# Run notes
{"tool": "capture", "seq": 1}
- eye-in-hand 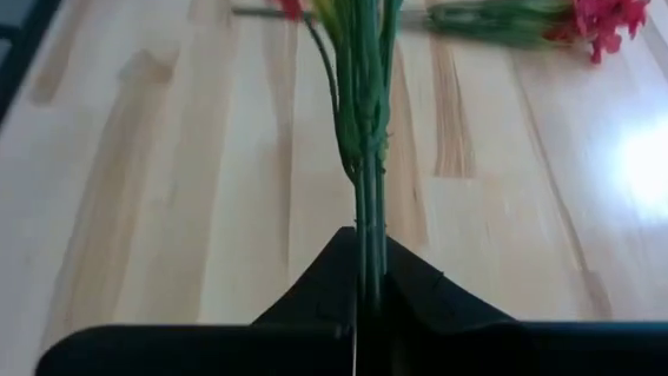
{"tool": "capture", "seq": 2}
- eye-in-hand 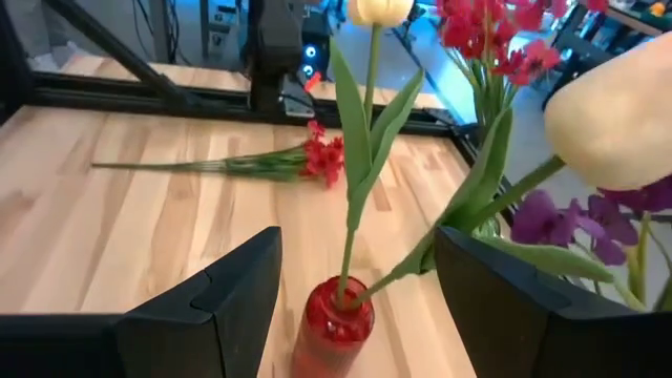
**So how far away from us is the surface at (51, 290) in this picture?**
Approximately 0.320 meters.

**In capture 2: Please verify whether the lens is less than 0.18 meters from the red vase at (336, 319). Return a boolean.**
False

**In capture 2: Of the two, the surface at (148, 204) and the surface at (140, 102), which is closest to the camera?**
The surface at (148, 204).

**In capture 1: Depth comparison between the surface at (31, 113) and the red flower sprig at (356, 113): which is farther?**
The surface at (31, 113).

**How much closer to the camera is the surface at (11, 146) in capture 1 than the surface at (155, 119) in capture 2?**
0.310 meters.

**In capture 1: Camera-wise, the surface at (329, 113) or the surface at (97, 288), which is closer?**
The surface at (97, 288).

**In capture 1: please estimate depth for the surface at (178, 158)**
Approximately 0.246 meters.

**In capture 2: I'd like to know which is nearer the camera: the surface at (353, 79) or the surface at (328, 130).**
The surface at (353, 79).

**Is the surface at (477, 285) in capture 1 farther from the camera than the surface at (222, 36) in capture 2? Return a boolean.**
False

